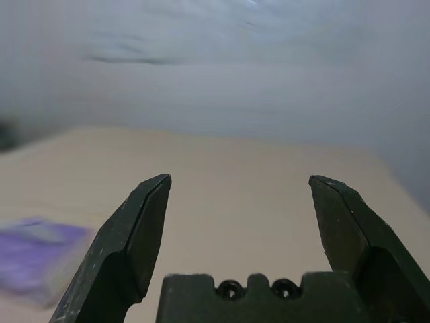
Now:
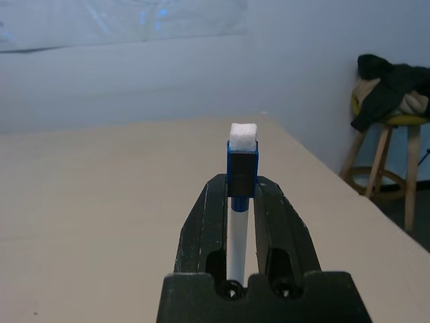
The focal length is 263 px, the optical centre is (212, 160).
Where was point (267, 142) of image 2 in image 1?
[367, 186]
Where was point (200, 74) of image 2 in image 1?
[300, 99]
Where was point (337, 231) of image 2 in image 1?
out of view
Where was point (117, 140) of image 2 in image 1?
[212, 152]
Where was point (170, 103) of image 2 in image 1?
[264, 123]
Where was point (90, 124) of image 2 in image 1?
[186, 129]
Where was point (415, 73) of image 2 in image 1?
out of view
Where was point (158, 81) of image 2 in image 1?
[257, 99]
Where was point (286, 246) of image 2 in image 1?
on the gripper
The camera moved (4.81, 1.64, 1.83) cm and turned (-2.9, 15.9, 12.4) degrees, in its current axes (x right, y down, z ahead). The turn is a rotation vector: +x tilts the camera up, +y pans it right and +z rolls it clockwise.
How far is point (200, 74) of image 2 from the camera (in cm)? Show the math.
In image 1: (300, 99)
Lens distortion: small
With the camera's turn undone = (300, 99) rotated by (2.9, -15.9, -12.4) degrees = (209, 79)
Disparity in x = 209 - 200 = 9 px, too small to triangulate
Depth by eye ≈ 125.1 cm
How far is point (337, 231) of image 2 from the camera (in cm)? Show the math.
In image 1: out of view, so can't triangulate
Depth by eye ≈ 40.8 cm
